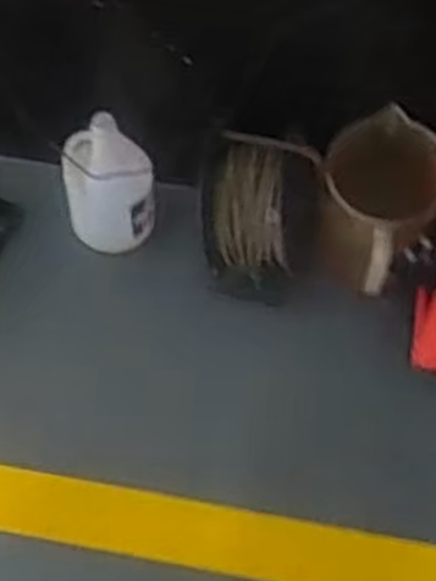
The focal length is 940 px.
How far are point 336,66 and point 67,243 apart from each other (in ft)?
1.798

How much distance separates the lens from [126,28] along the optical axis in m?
1.513

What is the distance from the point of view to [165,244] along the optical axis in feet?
5.187

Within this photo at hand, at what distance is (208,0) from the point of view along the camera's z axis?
4.528ft

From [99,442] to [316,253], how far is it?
0.503m

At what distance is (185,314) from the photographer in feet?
5.202

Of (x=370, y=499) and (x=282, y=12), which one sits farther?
(x=370, y=499)

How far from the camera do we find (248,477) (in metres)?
1.607

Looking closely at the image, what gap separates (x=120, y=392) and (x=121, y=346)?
0.081 meters

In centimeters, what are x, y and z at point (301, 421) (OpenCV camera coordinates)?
(13.9, 22.1, 157.1)

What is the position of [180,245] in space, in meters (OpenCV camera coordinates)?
(-0.063, -0.073, 1.554)

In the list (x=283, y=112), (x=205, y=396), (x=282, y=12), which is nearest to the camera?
(x=282, y=12)

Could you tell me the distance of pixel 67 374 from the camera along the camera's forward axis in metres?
1.626

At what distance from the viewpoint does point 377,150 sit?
148.9 cm

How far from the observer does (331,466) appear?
5.160 feet

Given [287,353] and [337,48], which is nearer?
[337,48]

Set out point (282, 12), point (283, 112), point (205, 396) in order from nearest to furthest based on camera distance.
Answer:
1. point (282, 12)
2. point (283, 112)
3. point (205, 396)

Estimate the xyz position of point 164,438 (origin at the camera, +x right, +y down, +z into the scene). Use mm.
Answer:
(-93, 257, 1613)

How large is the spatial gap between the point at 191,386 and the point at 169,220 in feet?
0.933

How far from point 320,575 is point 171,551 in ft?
0.759

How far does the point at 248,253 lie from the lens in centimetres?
152.1

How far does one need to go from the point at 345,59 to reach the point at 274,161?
180 mm

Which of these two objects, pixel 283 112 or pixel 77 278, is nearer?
pixel 283 112
